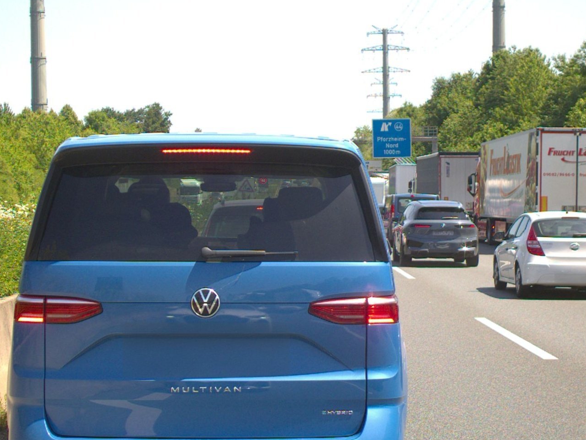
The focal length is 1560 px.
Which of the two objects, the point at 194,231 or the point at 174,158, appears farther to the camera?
the point at 194,231

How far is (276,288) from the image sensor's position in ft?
22.8

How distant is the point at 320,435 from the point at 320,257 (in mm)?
790

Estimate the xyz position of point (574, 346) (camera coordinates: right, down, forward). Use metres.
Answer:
(3.19, 1.42, 17.73)

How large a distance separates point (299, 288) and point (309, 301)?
0.26ft

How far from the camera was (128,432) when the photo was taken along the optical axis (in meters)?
6.93

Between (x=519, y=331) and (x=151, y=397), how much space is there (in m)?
13.4

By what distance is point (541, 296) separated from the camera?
2643 cm

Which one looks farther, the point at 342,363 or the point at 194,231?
the point at 194,231

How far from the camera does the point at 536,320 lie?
70.9ft

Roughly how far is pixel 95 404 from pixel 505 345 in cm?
1147

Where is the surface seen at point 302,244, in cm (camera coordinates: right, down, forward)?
(4, 11, 711)

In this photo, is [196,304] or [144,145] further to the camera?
[144,145]

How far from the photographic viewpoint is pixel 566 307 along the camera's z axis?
80.9 feet

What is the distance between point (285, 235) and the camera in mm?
7098

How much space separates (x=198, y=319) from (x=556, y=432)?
4716 mm

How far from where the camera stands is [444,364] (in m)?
15.6

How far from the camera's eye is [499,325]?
2072 cm

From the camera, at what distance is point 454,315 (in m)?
22.6

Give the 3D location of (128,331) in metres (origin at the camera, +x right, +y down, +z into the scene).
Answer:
(-0.73, 0.49, 6.94)

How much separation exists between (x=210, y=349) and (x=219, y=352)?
57 millimetres
